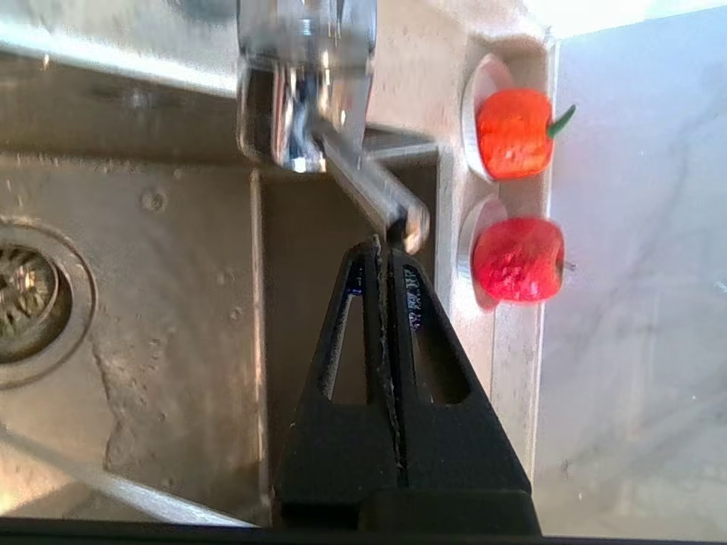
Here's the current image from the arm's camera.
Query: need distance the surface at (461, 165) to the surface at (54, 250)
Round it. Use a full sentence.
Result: A straight line from the surface at (461, 165) to the surface at (54, 250) would be 33 cm long.
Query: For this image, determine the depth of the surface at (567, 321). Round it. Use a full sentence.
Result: From the lens, the surface at (567, 321) is about 49 cm away.
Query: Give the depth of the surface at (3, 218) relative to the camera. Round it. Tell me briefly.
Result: The surface at (3, 218) is at a depth of 32 cm.
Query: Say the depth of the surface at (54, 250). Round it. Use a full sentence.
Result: The estimated depth of the surface at (54, 250) from the camera is 35 cm.
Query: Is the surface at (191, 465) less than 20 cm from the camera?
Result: No.
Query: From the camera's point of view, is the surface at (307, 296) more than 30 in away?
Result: No.
